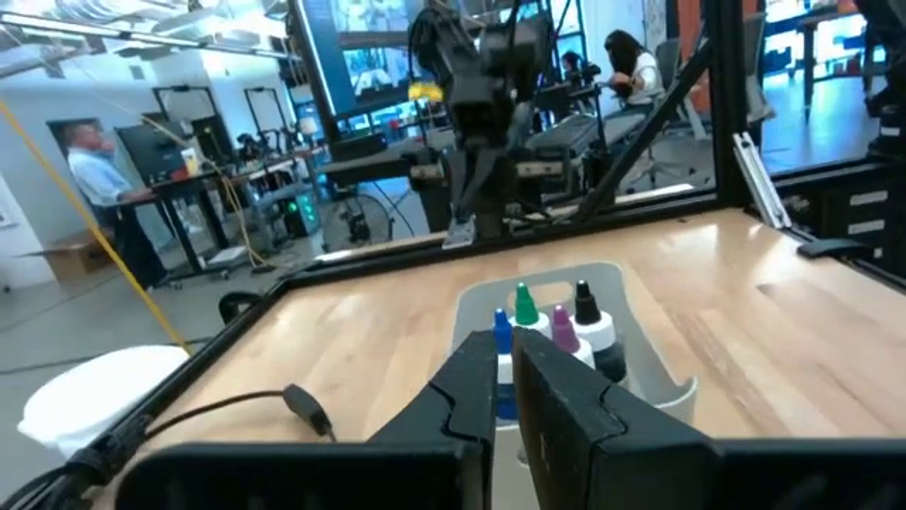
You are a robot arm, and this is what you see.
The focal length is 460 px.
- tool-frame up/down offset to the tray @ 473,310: 12 centimeters down.
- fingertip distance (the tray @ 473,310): 30 centimeters.
